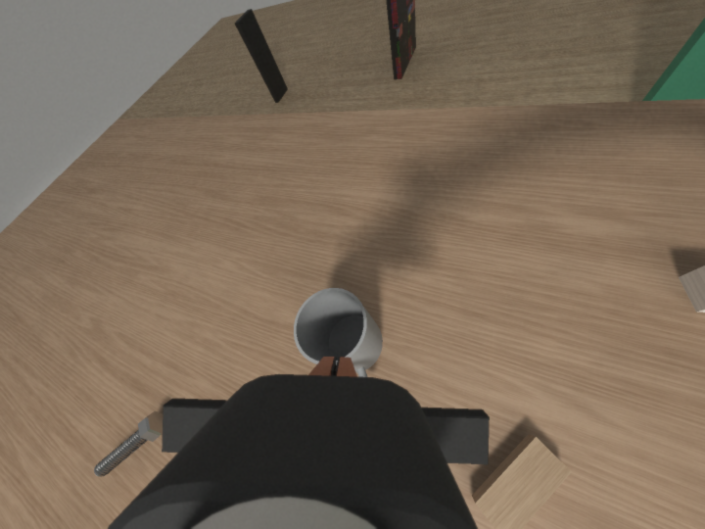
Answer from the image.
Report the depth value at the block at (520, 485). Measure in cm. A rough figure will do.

about 22cm

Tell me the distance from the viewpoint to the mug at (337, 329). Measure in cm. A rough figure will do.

about 34cm

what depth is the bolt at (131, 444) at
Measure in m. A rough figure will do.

about 0.32m

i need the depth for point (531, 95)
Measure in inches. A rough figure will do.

about 62in

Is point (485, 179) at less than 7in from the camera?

no

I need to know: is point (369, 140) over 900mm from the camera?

no

